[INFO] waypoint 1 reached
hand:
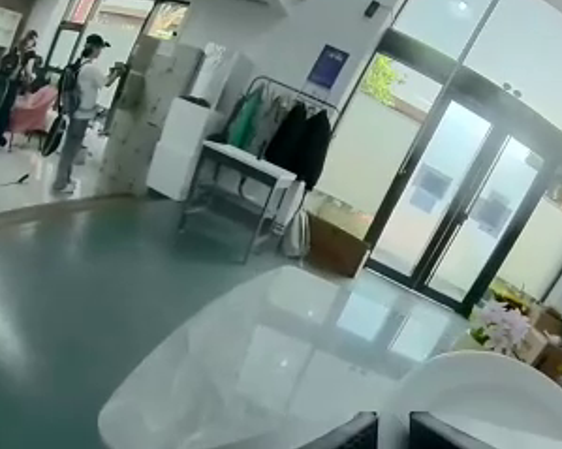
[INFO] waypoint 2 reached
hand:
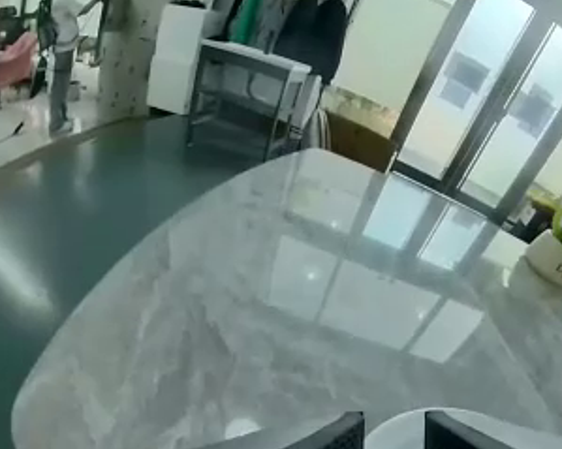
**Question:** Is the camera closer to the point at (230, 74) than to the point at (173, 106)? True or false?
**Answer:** true

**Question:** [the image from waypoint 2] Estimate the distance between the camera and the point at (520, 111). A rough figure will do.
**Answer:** I'd estimate 2.3 m.

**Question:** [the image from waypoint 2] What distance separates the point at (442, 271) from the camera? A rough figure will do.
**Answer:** I'd say 0.3 m.

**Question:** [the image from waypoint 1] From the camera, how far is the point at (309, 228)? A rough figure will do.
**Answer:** About 2.9 m.

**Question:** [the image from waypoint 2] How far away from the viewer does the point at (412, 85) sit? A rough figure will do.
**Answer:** Its depth is about 2.6 m.

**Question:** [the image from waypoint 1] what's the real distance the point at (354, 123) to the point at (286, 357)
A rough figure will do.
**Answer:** About 3.2 m.

